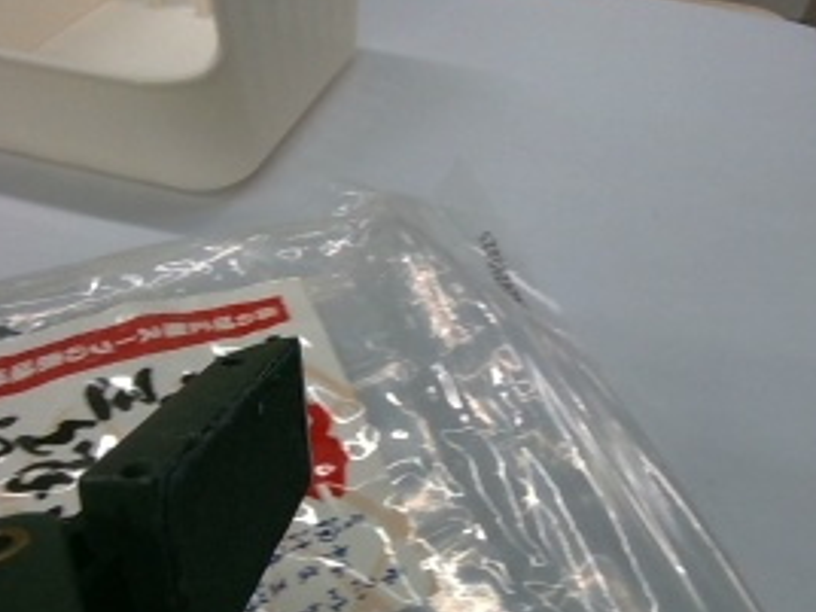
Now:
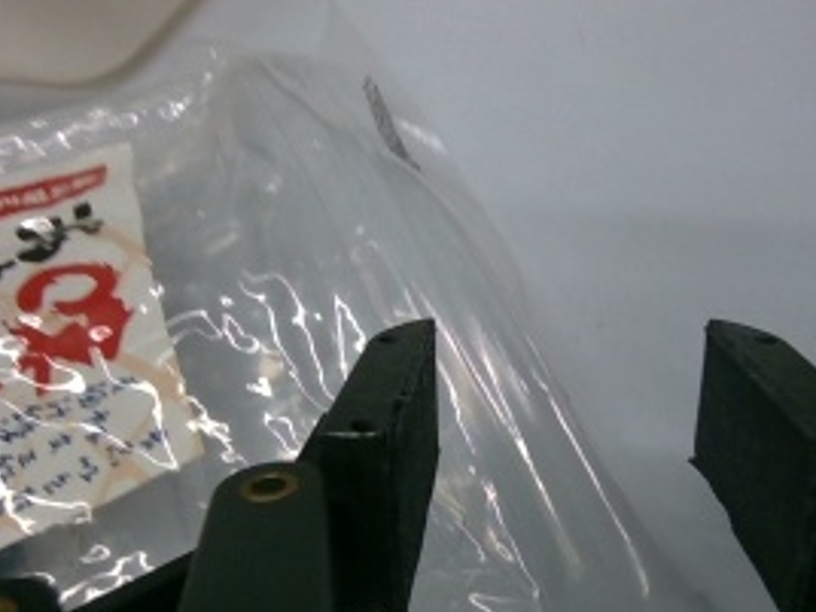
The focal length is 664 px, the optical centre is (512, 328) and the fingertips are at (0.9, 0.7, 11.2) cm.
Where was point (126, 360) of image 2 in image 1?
[353, 498]
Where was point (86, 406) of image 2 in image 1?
[324, 540]
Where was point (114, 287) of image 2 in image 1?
[328, 427]
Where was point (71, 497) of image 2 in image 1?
out of view
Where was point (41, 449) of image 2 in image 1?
[290, 579]
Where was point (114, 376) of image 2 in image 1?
[344, 512]
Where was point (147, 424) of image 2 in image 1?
[383, 562]
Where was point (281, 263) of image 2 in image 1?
[466, 415]
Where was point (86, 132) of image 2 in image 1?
[255, 260]
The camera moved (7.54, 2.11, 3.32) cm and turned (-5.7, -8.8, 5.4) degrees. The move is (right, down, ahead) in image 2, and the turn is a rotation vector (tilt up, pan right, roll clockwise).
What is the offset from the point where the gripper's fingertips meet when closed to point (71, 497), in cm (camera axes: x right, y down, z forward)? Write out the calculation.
Match in image 1: out of view, so can't triangulate
Depth ≈ 12.3 cm
Right of the camera = (x − centre x) × depth / focal length = (71 − 512) × 12.3 / 664 = -8.2 cm
Down from the camera = (y − centre y) × depth / focal length = (497 − 328) × 12.3 / 664 = 3.1 cm
From the fingertips = (right, down, depth) − fingertips = (-8.2, 3.1, 12.3) − (0.9, 0.7, 11.2) = (-9.1, 2.4, 1.1) cm
Between the fingers? no
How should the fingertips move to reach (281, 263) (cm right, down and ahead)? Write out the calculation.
Match in image 1: (466, 415)
Lens distortion: small
Without the rotation = (466, 415) rotated by (5.7, 8.8, -5.4) degrees = (573, 348)
Shift in x = 573 − 281 = 292 px
Pixels from centre = 573 − 512 = 61 px
Depth = (focal length × move right − pixels from centre × move ahead) / shift = (664 × 7.54 − 61 × 3.32) / 292 = (5006.56 − 202.52) / 292 = 4804.04 / 292 = 16.5 cm
Right of the camera = (x − centre x) × depth / focal length = (281 − 512) × 16.5 / 664 = -5.7 cm
Down from the camera = (y − centre y) × depth / focal length = (263 − 328) × 16.5 / 664 = -1.6 cm
From the fingertips = (right, down, depth) − fingertips = (-5.7, -1.6, 16.5) − (0.9, 0.7, 11.2) = (-6.6, -2.3, 5.3) cm
Between the fingers? no
